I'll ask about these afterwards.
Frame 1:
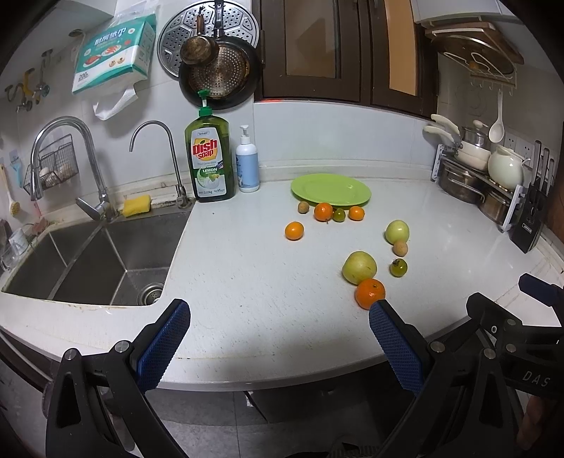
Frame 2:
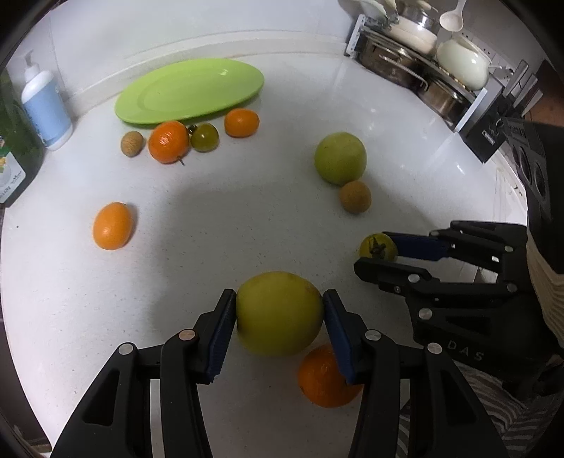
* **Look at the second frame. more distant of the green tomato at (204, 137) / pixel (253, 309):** green tomato at (204, 137)
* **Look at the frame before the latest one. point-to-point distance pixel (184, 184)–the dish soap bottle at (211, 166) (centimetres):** 15.8
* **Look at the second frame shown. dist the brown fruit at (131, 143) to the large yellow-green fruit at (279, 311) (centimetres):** 21.4
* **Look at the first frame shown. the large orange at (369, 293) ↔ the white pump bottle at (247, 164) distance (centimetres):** 44.9
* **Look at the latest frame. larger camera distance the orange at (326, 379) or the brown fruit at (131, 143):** brown fruit
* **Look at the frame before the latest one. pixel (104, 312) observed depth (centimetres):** 25.6
